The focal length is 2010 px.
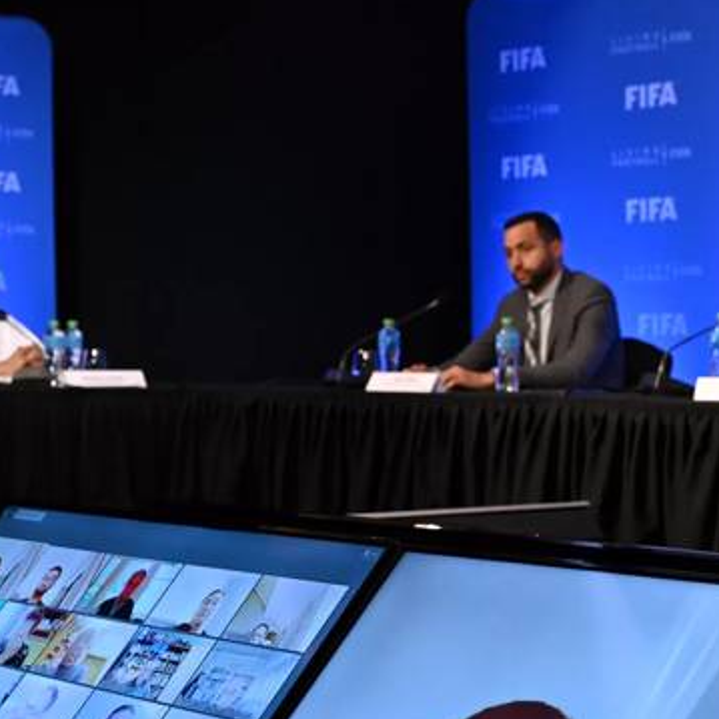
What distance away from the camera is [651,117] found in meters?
7.78

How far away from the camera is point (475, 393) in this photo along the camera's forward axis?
509 cm

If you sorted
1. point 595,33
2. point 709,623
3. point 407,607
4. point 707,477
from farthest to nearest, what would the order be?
point 595,33, point 707,477, point 407,607, point 709,623

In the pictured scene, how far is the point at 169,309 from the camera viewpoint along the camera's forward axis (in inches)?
333

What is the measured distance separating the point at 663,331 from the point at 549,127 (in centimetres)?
102

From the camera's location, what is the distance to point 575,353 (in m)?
6.26

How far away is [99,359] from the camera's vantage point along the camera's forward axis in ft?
21.1

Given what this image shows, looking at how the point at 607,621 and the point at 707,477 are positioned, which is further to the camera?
the point at 707,477

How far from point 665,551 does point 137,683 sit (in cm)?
60

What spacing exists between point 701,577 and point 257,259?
23.2 ft

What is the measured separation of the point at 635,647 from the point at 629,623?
3 cm

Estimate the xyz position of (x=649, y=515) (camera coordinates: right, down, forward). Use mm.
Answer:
(655, 354, 4592)

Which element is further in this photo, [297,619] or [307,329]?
[307,329]

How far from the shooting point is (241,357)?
27.9 feet

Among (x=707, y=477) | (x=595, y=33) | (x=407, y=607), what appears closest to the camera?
(x=407, y=607)

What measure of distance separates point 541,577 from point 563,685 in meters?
0.13

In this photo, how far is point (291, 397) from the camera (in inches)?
221

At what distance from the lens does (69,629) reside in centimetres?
211

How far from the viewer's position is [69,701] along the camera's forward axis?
2009 mm

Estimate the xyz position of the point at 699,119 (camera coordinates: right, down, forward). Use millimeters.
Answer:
(1255, -886, 7603)

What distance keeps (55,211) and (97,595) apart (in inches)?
258

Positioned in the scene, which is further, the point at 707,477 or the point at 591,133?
the point at 591,133

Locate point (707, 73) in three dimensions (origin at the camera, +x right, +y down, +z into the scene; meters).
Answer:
(1.28, -1.05, 7.59)
